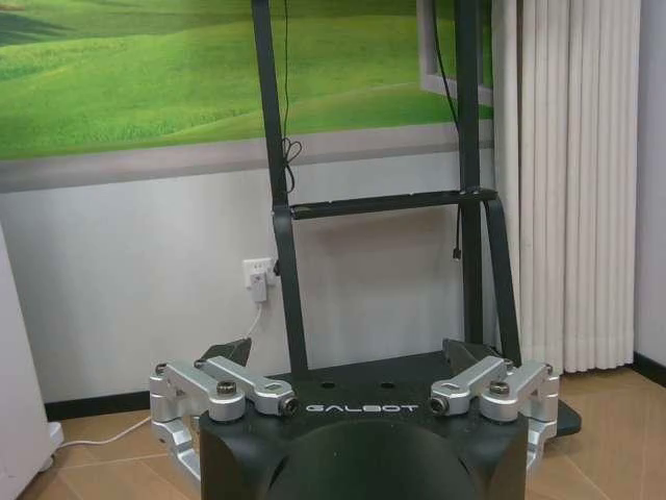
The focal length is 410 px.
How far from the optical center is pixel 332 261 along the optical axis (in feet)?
4.055

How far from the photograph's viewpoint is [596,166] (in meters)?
1.103

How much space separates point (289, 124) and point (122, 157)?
473mm

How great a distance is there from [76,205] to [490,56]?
49.00 inches

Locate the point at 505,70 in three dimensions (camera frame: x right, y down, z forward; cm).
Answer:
(45.9, -47.4, 105.1)

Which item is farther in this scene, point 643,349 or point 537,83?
point 643,349

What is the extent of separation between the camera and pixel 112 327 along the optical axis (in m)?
1.208

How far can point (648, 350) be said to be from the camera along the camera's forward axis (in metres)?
1.186

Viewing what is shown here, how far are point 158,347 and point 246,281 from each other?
1.103ft

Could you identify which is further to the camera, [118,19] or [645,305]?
[645,305]

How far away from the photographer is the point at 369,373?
117.9 cm

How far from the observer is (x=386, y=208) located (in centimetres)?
91.8

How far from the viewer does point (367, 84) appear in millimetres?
1151

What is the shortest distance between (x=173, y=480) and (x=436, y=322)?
2.794ft

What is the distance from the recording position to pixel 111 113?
3.607 ft

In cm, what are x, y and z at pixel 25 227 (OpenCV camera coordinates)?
(-84.6, -7.1, 113.1)

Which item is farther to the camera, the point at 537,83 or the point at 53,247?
the point at 53,247

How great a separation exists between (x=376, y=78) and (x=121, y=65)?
691 mm

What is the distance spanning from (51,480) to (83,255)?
57.4cm

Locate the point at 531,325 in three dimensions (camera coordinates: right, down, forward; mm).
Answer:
(581, 208, 1161)

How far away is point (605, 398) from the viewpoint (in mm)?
1112
